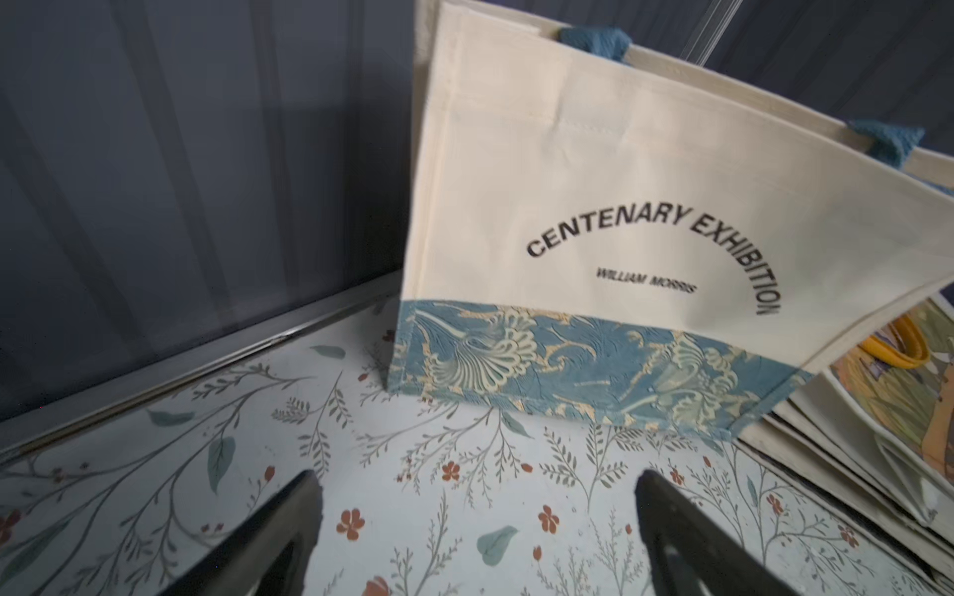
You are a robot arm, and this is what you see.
The distance from the camera to the bag at (x=620, y=206) is 0.17 m.
The arm's lateral step to align the jaws with the bag at (x=620, y=206) is 0.07 m to the right.
The up/down offset of the bag at (x=620, y=206) from the tool axis, in the gripper's own frame, is 0.05 m up.
